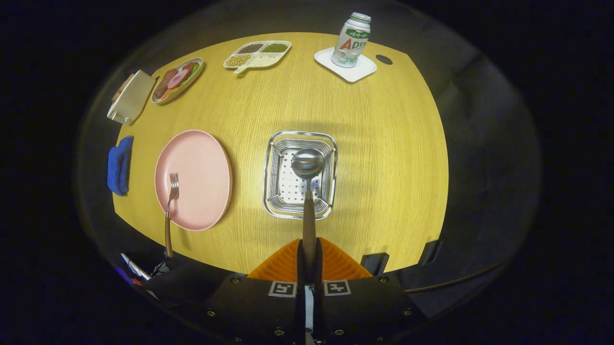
Prompt: What's the depth to the spot at pixel column 426, row 118? No need to be exact. Reply in plain English.
Response: The z-distance from the camera to the spot at pixel column 426, row 118 is 11 inches.

Prompt: What's the depth to the yellow wooden table at column 374, row 158? No need to be exact. Reply in plain English.
Response: The z-distance from the camera to the yellow wooden table at column 374, row 158 is 10 inches.

Prompt: What's the depth to the spot at pixel column 379, row 160? No need to be exact. Reply in plain English.
Response: The z-distance from the camera to the spot at pixel column 379, row 160 is 10 inches.

Prompt: What's the depth to the white square tray at column 352, row 73? No need to be exact. Reply in plain English.
Response: The z-distance from the camera to the white square tray at column 352, row 73 is 10 inches.

Prompt: What's the depth to the spot at pixel column 305, row 81? No need to be exact. Reply in plain English.
Response: The z-distance from the camera to the spot at pixel column 305, row 81 is 11 inches.

Prompt: What's the depth to the spot at pixel column 424, row 152? No need to be exact. Reply in plain English.
Response: The z-distance from the camera to the spot at pixel column 424, row 152 is 11 inches.

